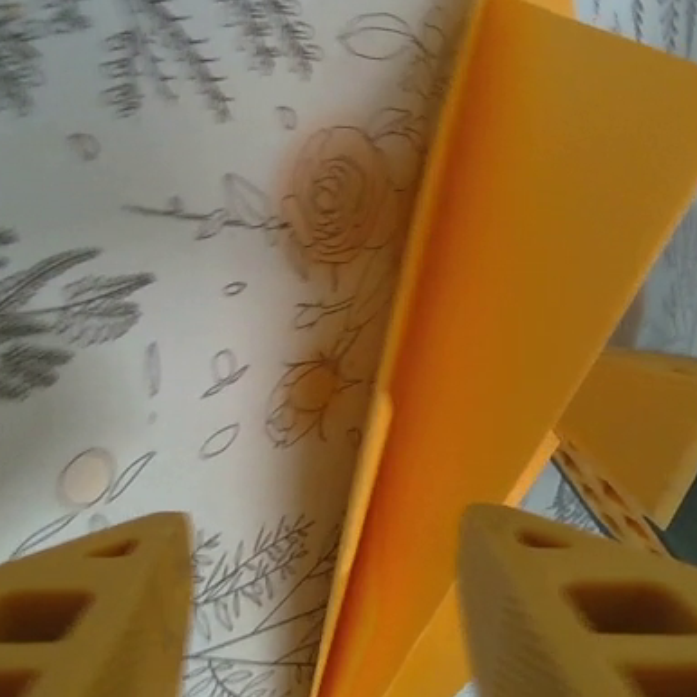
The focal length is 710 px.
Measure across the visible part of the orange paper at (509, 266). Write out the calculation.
Real size: about 13.0 cm
Endpoints: (322, 647), (622, 38)
Size in pixels = sqrt((622 - 322)^2 + (647 - 38)^2) = 679 px
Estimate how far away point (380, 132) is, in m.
0.139
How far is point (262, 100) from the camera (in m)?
0.115
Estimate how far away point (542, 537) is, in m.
0.081
